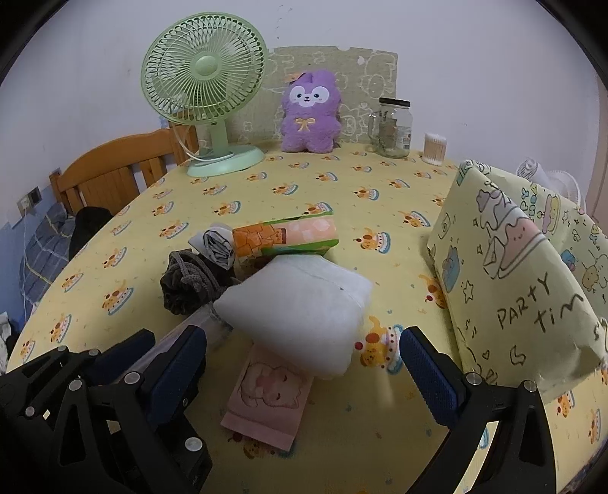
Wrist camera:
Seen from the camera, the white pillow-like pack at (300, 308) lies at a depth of 5 in.
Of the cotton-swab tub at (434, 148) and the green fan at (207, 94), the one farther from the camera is the cotton-swab tub.
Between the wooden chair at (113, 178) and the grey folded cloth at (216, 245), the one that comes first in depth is the grey folded cloth.
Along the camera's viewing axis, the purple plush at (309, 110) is 17 in out.
